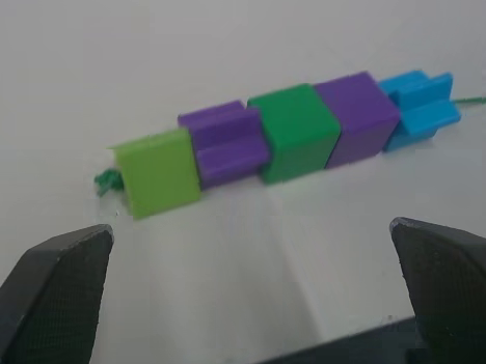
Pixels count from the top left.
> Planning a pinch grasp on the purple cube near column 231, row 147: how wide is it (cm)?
3.4
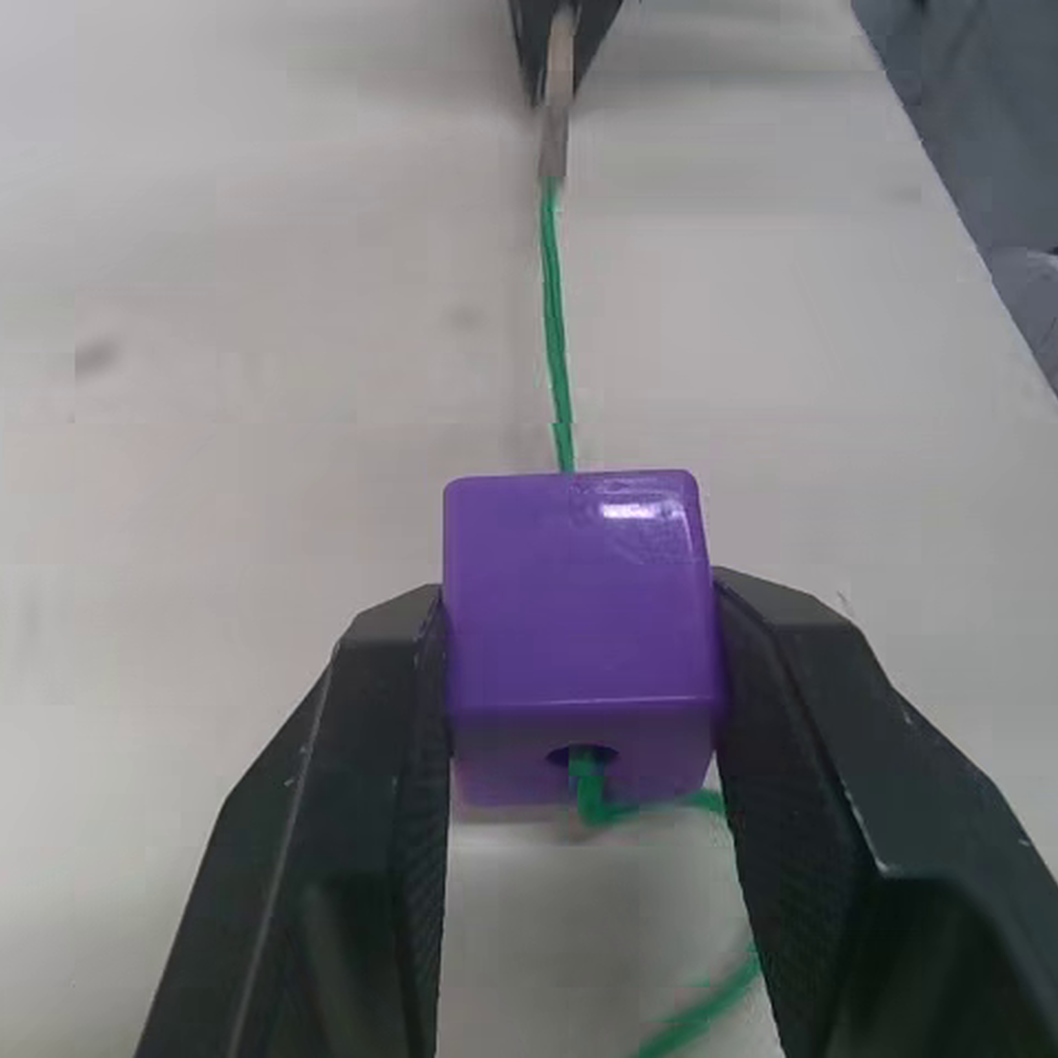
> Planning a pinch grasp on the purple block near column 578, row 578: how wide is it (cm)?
2.6
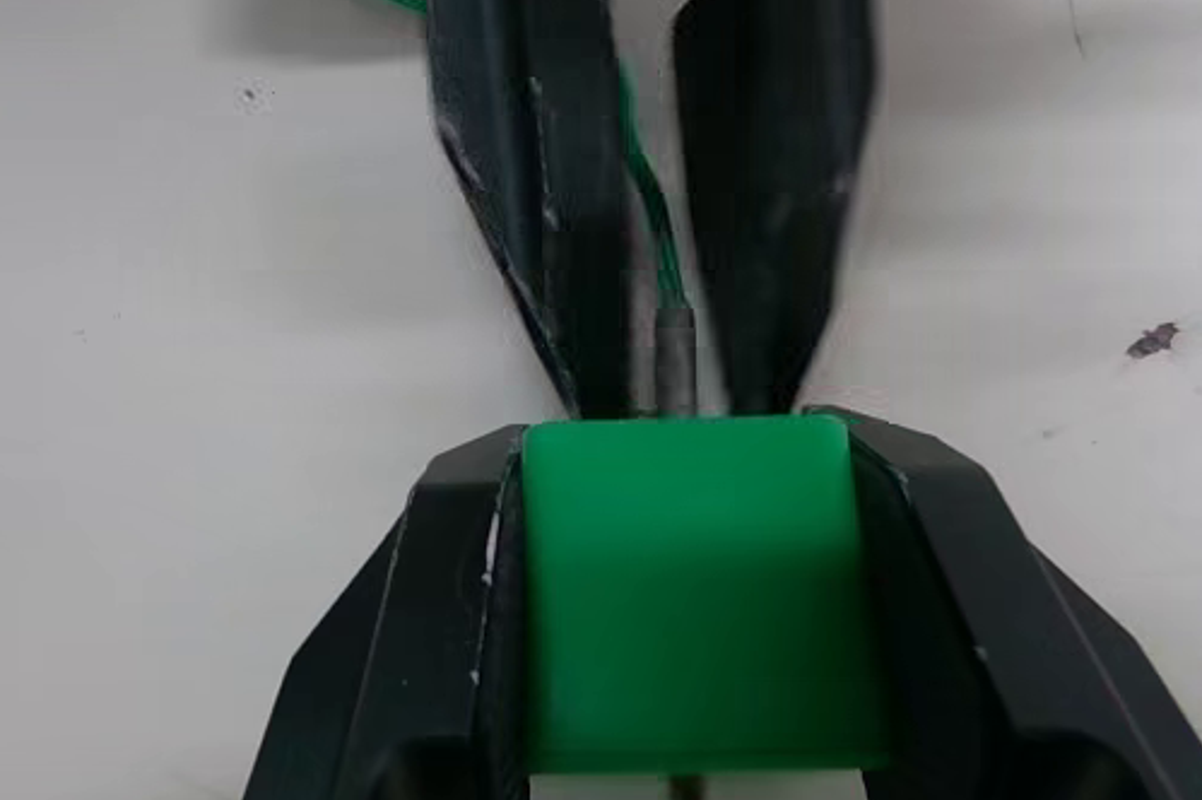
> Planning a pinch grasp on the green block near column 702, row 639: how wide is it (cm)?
2.6
